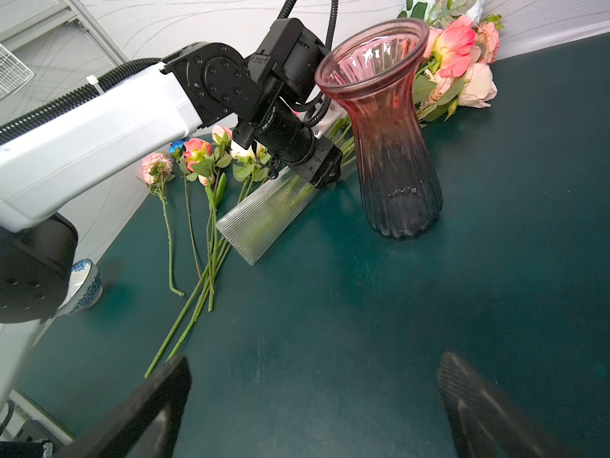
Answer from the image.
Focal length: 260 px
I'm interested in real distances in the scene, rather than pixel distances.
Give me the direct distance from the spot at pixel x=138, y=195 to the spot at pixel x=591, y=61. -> Around 104.7 cm
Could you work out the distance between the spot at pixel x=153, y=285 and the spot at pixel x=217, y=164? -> Around 30.6 cm
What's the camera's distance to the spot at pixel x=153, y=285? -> Around 52.2 cm
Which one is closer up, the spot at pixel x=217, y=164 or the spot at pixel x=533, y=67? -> The spot at pixel x=533, y=67
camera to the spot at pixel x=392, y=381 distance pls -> Around 26.4 cm
